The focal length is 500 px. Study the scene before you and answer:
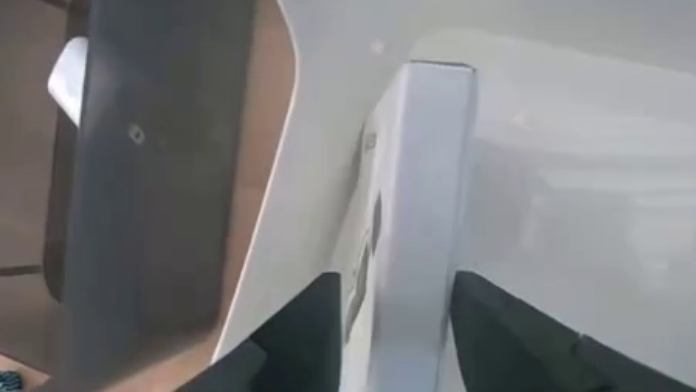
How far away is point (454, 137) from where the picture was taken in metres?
0.10

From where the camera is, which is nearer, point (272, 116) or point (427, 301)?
point (427, 301)

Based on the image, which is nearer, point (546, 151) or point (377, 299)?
point (377, 299)

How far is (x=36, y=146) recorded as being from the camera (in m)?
0.29

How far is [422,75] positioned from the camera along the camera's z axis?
0.10 metres

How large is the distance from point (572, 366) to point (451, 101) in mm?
54

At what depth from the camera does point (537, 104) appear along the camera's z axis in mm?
170

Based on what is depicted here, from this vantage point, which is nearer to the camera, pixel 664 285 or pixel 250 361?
pixel 250 361

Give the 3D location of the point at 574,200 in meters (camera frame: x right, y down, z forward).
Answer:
(0.072, 0.002, 0.161)

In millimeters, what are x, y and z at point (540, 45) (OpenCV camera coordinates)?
(64, -50, 172)

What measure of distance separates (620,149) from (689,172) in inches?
0.77

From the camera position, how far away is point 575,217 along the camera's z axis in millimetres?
160

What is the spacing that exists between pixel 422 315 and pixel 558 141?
3.73 inches

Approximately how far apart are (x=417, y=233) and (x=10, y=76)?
0.31 m

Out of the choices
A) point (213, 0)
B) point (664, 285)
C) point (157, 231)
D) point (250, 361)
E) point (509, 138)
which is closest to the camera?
point (250, 361)

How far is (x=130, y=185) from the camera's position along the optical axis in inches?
7.69

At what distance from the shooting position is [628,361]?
0.218ft

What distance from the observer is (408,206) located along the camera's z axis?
9.9cm

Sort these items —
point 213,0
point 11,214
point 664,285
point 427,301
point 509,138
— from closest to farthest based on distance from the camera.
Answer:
point 427,301, point 664,285, point 509,138, point 213,0, point 11,214

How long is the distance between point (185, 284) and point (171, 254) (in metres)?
0.02

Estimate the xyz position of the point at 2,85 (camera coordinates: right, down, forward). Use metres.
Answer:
(-0.208, -0.066, 0.305)

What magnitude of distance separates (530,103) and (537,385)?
12.3cm

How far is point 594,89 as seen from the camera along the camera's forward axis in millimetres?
163
